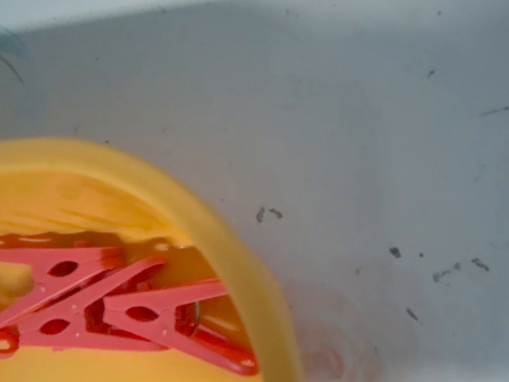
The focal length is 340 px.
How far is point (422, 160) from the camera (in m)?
0.112
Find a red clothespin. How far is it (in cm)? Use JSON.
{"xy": [150, 312], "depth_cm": 11.5}
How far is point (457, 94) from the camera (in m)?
0.110
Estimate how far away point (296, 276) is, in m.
0.121
